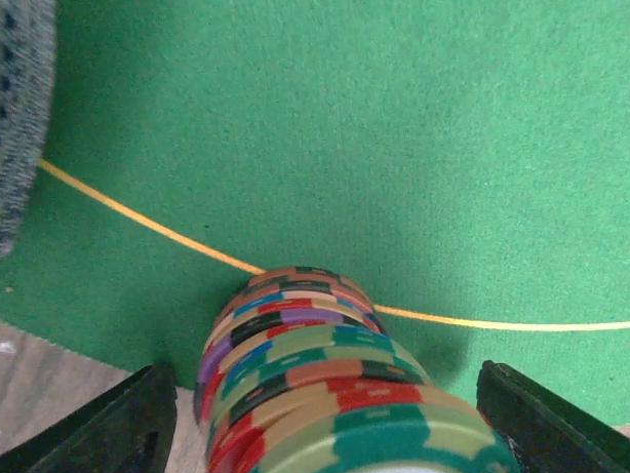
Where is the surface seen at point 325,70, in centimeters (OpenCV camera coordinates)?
(0.2, -3.0, 7.3)

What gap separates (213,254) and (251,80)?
1.41 inches

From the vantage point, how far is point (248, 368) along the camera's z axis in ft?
0.201

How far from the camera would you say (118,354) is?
0.093 meters

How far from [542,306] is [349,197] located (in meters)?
0.057

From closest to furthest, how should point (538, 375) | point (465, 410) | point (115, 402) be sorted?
point (465, 410) < point (115, 402) < point (538, 375)

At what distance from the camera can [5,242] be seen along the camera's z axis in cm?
7.2

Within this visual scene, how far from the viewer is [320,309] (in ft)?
0.241

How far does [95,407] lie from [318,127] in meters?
0.065

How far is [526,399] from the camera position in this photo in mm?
72

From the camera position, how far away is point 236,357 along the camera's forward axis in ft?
0.219

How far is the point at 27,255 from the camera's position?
0.271 feet

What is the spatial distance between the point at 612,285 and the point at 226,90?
0.330 ft

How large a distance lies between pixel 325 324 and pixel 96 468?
0.044 metres

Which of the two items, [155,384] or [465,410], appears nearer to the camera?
[465,410]

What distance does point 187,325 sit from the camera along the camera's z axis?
0.092 m

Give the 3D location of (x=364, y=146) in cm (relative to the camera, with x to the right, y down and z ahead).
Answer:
(1.0, -1.8, 7.9)

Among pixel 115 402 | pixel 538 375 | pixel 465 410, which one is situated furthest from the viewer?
pixel 538 375

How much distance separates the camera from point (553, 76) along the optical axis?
0.251 ft

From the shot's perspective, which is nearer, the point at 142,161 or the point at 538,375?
the point at 142,161

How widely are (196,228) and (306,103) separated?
1.31 inches

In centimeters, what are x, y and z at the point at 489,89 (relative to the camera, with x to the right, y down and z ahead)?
(3.4, -2.8, 7.7)

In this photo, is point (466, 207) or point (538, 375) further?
point (538, 375)
